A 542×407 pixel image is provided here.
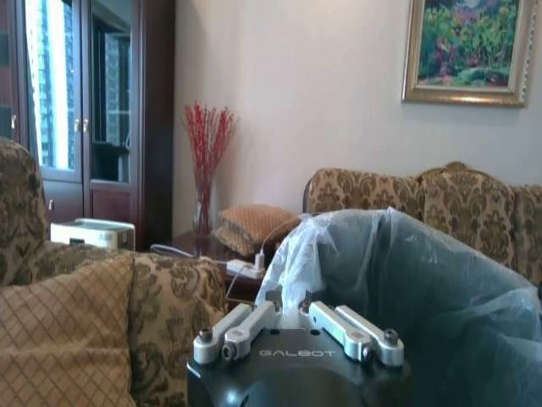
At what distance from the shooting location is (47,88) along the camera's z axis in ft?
6.496

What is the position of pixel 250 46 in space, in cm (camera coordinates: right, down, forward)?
(-18.5, -90.7, 210.1)

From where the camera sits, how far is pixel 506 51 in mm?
1836

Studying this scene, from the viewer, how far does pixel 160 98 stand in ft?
6.577

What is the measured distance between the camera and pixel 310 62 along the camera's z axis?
2.044 m

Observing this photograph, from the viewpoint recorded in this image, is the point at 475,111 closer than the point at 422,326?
No

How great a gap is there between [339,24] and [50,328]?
2071 millimetres

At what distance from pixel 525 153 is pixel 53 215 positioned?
3317 mm

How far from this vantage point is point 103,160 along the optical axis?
195.0 cm

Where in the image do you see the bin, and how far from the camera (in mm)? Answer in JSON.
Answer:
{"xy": [423, 281], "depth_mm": 260}

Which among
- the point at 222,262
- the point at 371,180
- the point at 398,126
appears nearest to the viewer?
the point at 222,262

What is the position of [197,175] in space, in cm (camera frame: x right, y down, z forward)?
(-56.1, -15.6, 200.7)

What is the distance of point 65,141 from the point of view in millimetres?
1971

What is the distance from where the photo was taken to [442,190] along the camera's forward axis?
5.610 ft

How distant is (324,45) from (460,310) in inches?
79.49

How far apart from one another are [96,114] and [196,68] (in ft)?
2.506

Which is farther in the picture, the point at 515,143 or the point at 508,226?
the point at 515,143

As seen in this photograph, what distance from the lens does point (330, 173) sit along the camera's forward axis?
1.807m
